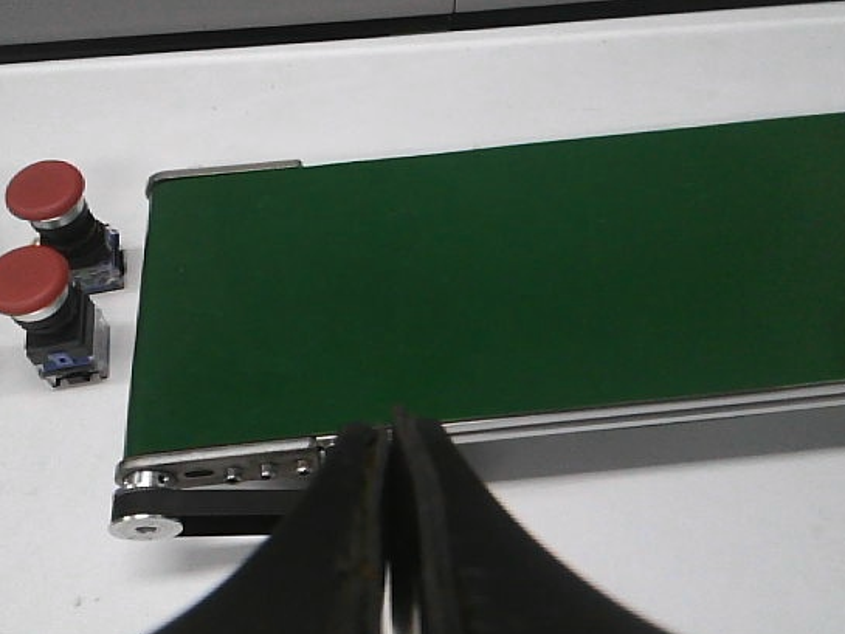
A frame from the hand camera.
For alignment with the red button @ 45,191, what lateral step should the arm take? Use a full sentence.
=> Measured sideways from the fingers, the position of the red button @ 45,191 is 0.163 metres left.
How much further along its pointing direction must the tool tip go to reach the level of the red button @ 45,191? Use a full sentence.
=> The remaining forward travel before the fingers are even with the red button @ 45,191 is 0.277 metres.
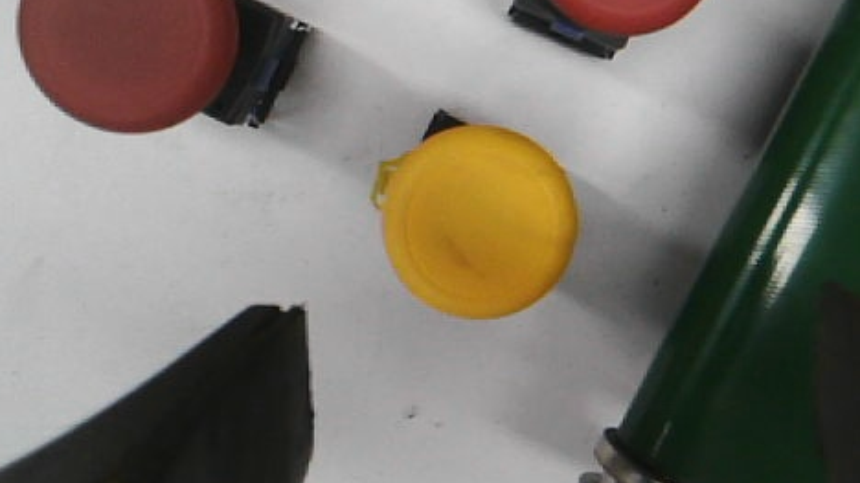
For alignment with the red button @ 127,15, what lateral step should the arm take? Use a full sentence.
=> Measured sideways from the fingers, the position of the red button @ 127,15 is 0.078 metres left.
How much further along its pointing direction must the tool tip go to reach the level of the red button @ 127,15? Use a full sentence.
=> The remaining forward travel before the fingers are even with the red button @ 127,15 is 0.069 metres.
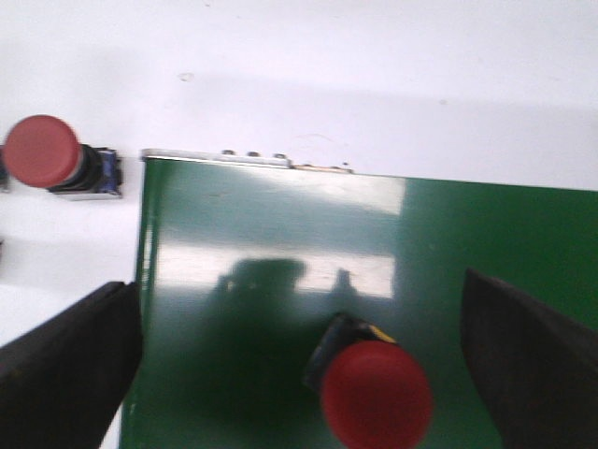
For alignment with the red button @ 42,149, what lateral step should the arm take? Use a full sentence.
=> Measured sideways from the fingers, the position of the red button @ 42,149 is 0.127 metres left.
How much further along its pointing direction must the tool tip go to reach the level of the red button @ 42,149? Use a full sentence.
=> The remaining forward travel before the fingers are even with the red button @ 42,149 is 0.134 metres.
